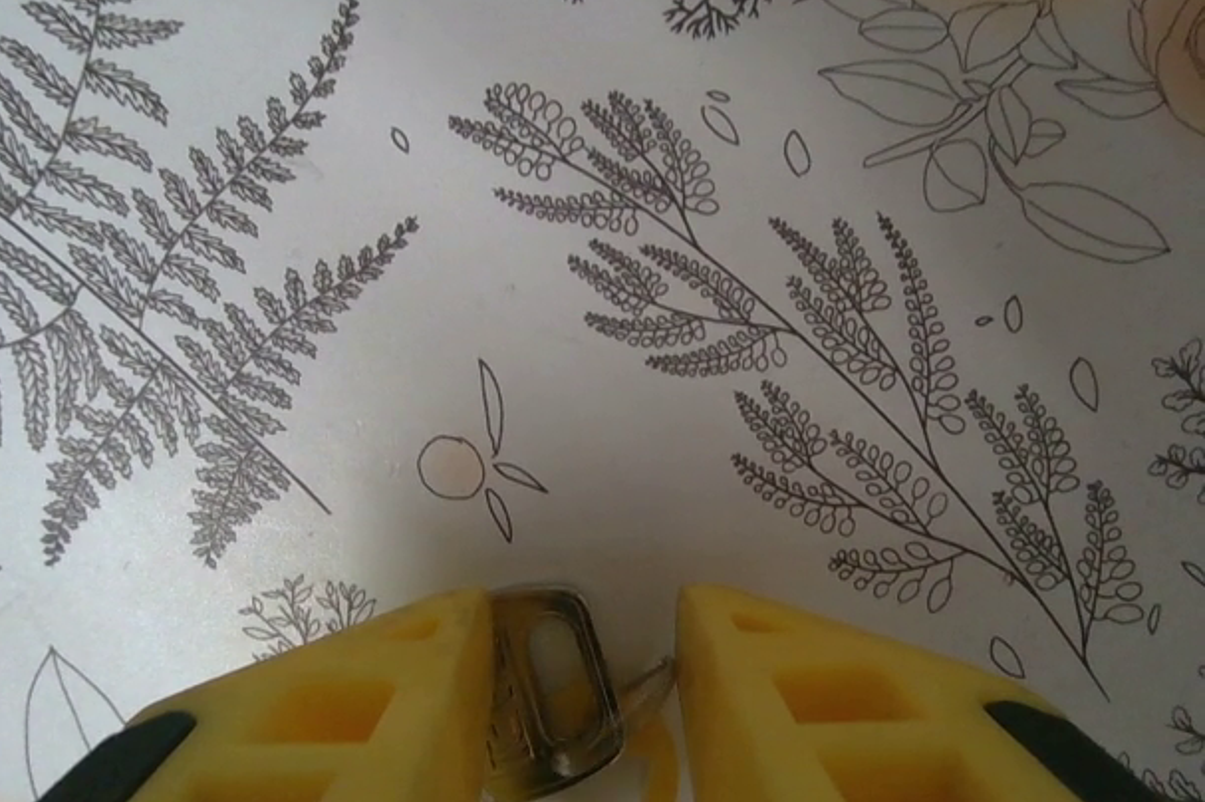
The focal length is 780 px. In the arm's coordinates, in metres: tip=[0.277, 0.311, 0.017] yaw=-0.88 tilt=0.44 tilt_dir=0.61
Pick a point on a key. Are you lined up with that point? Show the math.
Key: at (540, 703)
Going straight down, the gripper lands at: (583, 610)
Error right in the picture: about -0.006 m
Error up in the picture: about -0.012 m
Picture right, in the arm's axes = (cos(yaw), sin(yaw)) = (cos(-0.88), sin(-0.88)) = (0.637, -0.771)
Picture up, in the arm's axes = (-sin(yaw), cos(yaw)) = (0.771, 0.637)
Move = error right * picture right + error up * picture up = -0.006 * (0.637, -0.771) + (-0.012) * (0.771, 0.637) = (-0.013, -0.003) m
Goal = tip + move = (0.277, 0.311) + (-0.013, -0.003) = (0.264, 0.308) m
Length of the move = sqrt((-0.013)^2 + (-0.003)^2) = 0.013 m
Lined up (within 0.02 m)? 0.013 < 0.02, so yes
